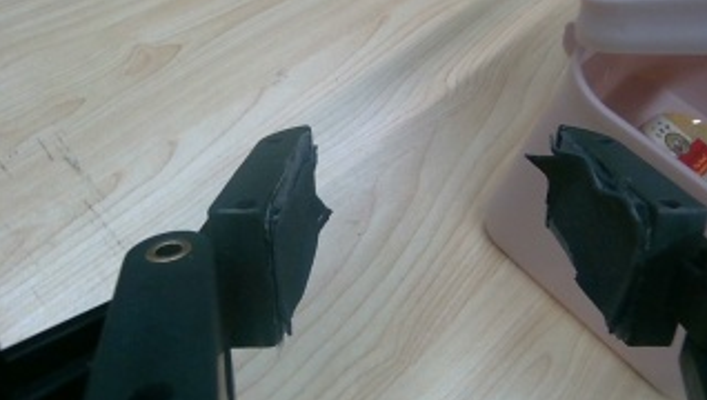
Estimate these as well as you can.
Would you say the point at x=419, y=307 or the point at x=472, y=81 is farther from the camera? The point at x=472, y=81
Would you say the point at x=216, y=172 or the point at x=245, y=247 is farther from the camera? The point at x=216, y=172
Would you say the point at x=245, y=92 or the point at x=648, y=287 is farther from the camera? The point at x=245, y=92
Depth reading at the point at x=436, y=214? No need to be exact. Roughly 28 centimetres
If you stretched a string from the point at x=419, y=307 straight to the point at x=648, y=287, how long would it be? No need to be exact. Roughly 18 centimetres
